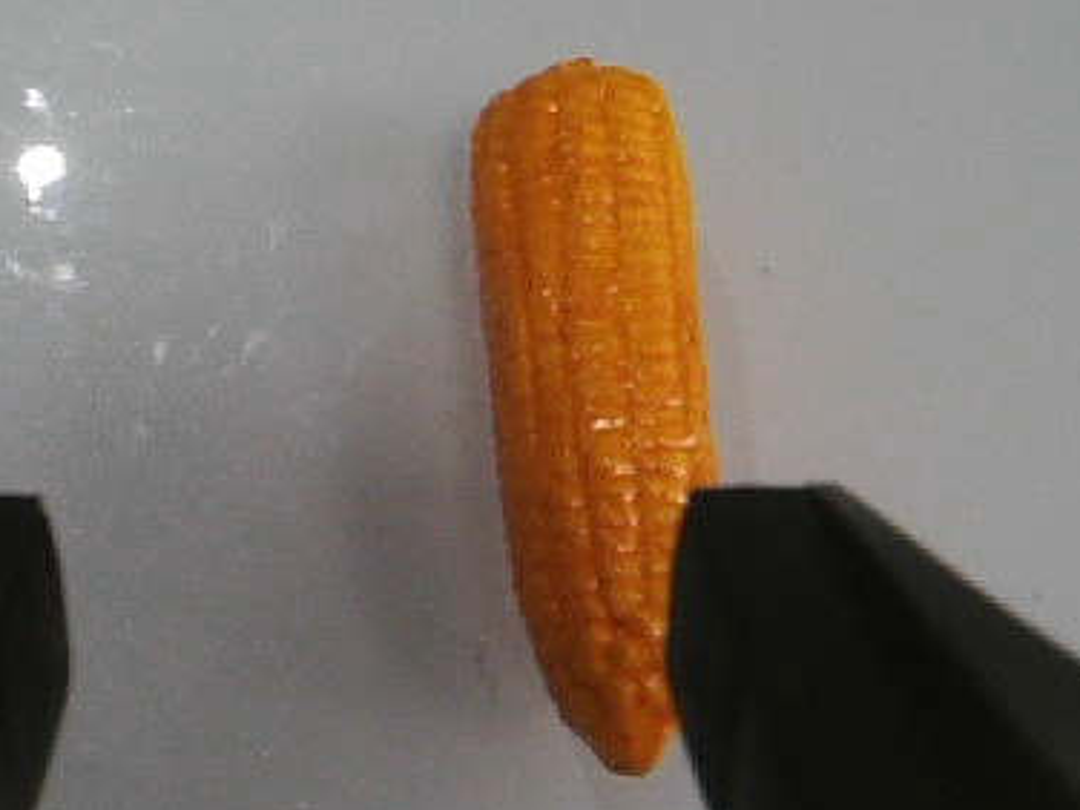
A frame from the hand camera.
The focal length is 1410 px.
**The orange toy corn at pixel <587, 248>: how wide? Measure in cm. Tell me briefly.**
Just about 3.8 cm.

